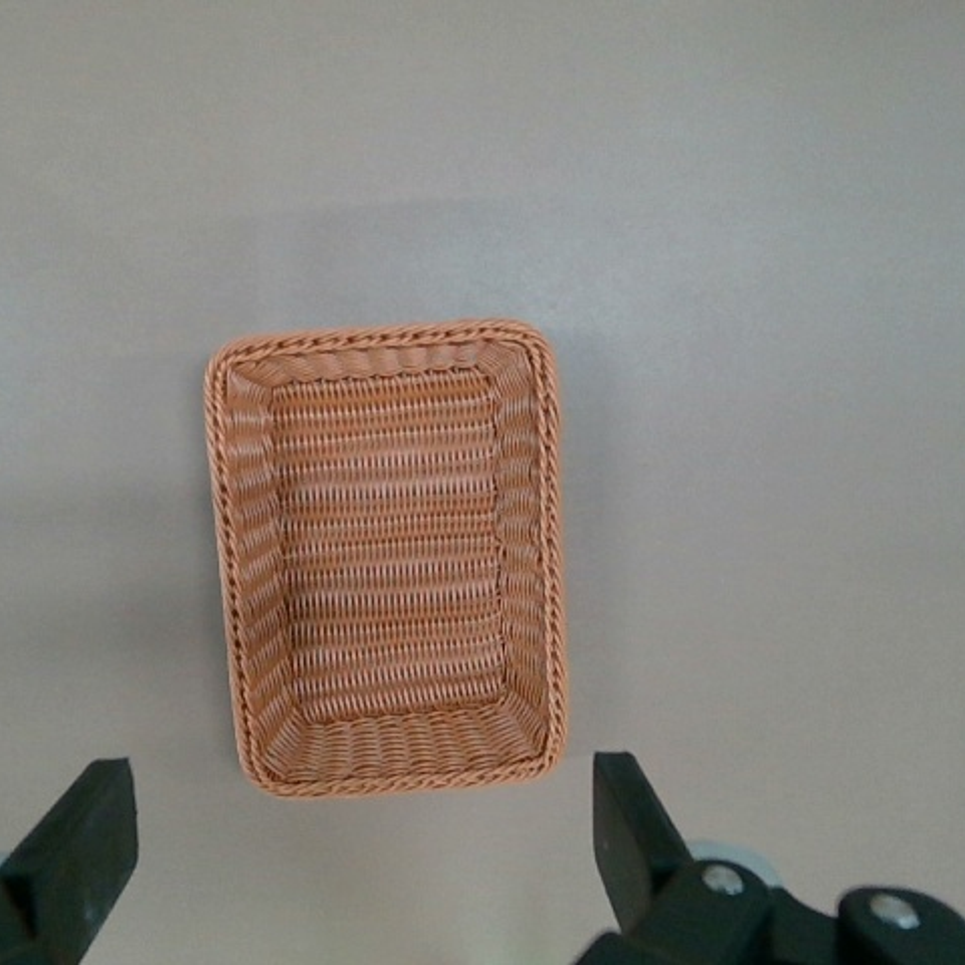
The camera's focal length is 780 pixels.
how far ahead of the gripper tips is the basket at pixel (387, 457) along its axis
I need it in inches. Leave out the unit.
17.1
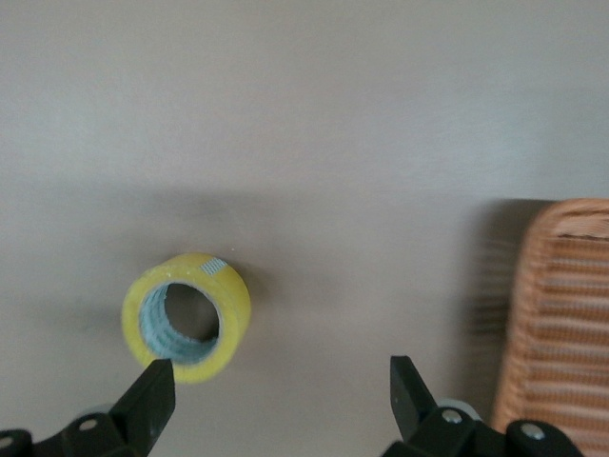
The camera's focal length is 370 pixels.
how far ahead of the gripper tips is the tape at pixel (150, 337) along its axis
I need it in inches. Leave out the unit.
6.4
